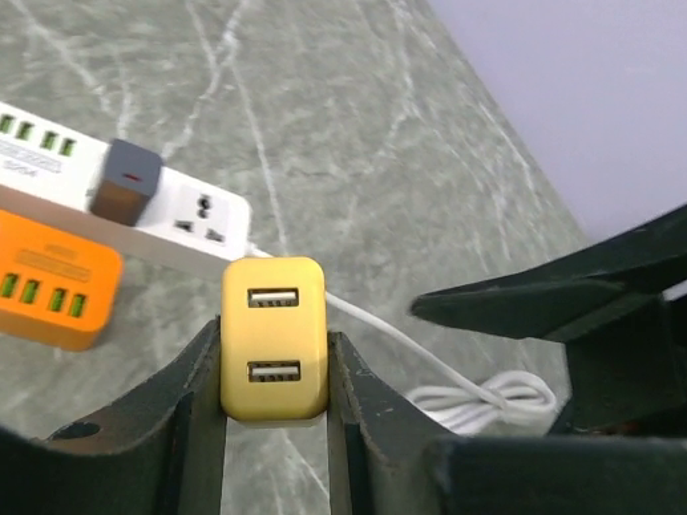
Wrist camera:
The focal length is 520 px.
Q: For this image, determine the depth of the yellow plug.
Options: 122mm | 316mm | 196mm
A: 122mm
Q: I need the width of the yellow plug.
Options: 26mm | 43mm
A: 26mm
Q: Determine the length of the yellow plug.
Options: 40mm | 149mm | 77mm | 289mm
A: 40mm
